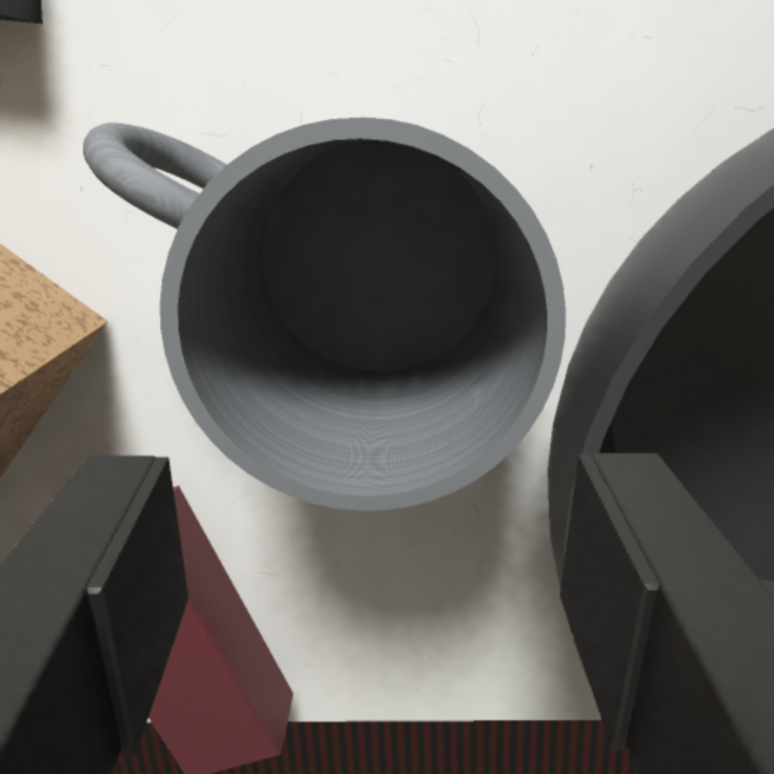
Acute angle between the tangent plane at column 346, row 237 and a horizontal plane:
0°
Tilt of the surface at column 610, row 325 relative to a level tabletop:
87°
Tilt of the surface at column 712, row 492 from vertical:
90°
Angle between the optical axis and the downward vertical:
21°
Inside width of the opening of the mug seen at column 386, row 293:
83 mm
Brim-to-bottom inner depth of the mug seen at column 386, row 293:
83 mm
